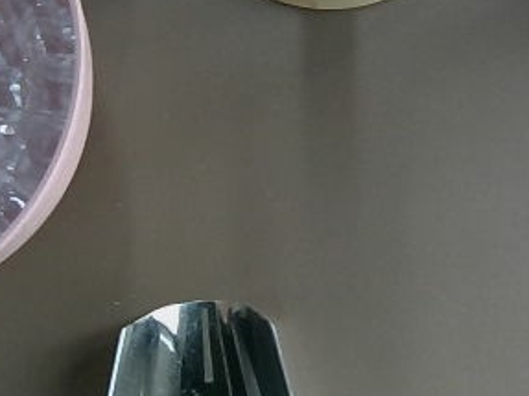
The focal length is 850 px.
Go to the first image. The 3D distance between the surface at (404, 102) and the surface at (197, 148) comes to 10.1 cm.
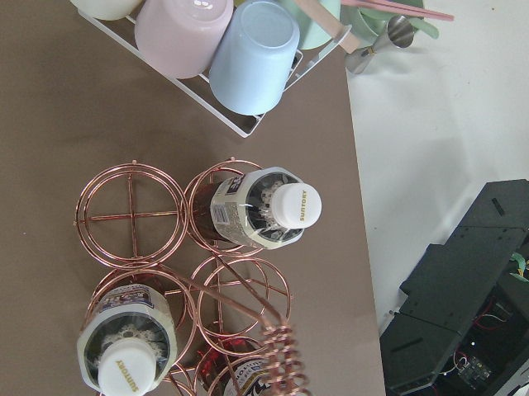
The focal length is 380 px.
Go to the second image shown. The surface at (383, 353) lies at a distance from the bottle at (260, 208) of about 41.4 cm.
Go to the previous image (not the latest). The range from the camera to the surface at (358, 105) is 41.0 cm.
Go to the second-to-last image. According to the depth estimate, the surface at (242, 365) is 37.9 cm from the camera.
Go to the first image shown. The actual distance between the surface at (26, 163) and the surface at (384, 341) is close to 17.7 cm.
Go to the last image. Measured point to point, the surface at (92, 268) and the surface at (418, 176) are 53.7 cm apart.
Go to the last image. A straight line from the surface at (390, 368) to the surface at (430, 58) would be 53.4 cm long.
